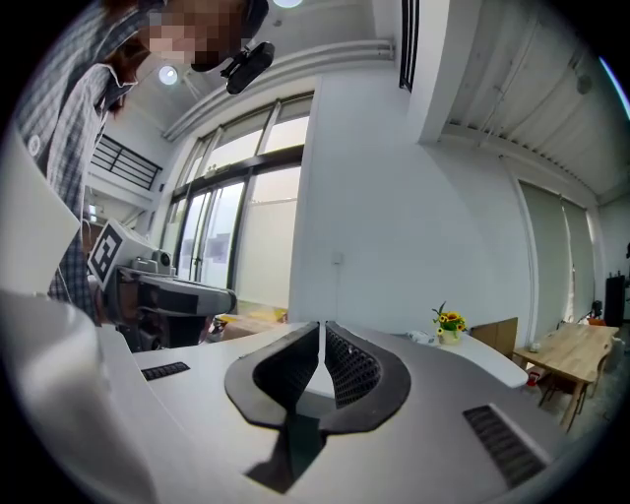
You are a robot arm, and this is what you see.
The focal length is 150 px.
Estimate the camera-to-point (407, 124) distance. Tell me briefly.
I'd say 1.18 m.
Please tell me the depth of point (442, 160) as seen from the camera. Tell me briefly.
Point (442, 160) sits about 1.02 m away.
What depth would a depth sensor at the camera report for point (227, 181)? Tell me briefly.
It's 2.09 m away.
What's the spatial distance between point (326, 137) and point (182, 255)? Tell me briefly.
I get 2.88 m.
